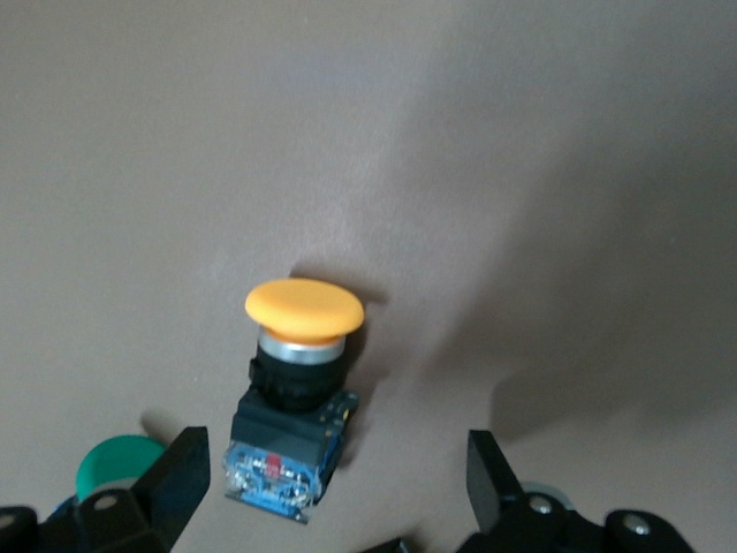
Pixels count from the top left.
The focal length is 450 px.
does the tool need to go right to center on the orange-yellow-capped switch near [293, 387] No.
